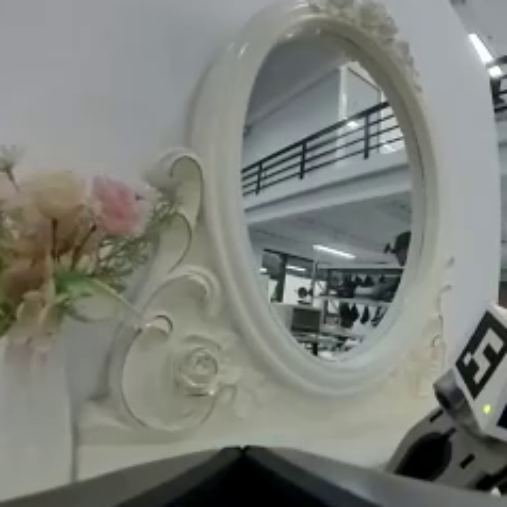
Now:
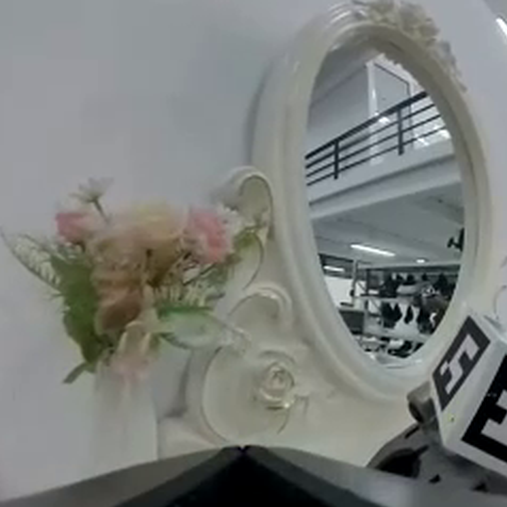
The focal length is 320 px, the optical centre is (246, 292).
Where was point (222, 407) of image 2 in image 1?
[145, 392]
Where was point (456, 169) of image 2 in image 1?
[411, 173]
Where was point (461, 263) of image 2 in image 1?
[406, 265]
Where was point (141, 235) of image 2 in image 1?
[44, 202]
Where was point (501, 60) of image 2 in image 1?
[466, 70]
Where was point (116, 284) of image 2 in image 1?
[21, 254]
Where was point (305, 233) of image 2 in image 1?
[236, 218]
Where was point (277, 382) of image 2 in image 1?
[201, 368]
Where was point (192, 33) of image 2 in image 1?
[142, 14]
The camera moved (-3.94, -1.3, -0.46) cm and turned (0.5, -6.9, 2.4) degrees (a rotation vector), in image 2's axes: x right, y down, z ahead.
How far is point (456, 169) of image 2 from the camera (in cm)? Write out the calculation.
Same point in image 1: (411, 173)
Lens distortion: too large to triangulate
Estimated depth ≈ 59.7 cm
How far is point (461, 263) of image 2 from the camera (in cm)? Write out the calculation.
Same point in image 1: (406, 265)
Lens distortion: too large to triangulate
Estimated depth ≈ 59.3 cm
